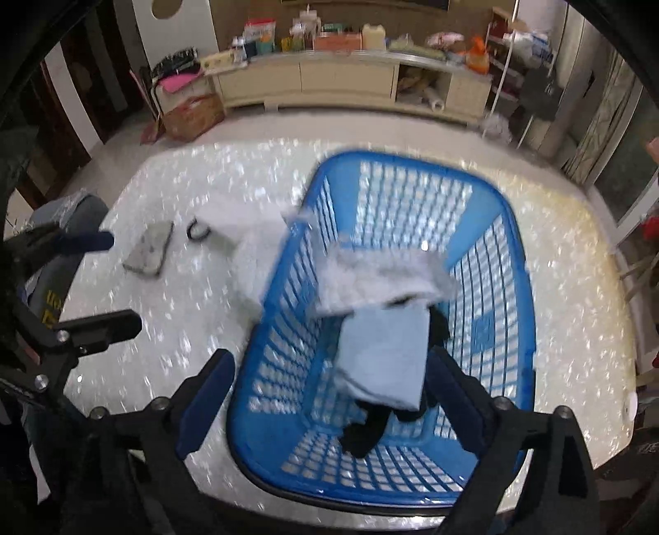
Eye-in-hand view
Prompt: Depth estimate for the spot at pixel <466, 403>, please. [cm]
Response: 7.0 cm

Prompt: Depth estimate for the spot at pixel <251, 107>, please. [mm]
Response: 1422 mm

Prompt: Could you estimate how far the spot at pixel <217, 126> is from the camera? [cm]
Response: 133.3 cm

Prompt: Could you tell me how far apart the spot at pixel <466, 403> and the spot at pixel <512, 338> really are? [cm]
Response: 12.0 cm

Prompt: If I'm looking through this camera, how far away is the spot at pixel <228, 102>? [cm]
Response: 129.0 cm

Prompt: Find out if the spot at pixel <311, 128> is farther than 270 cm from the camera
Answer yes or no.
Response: no

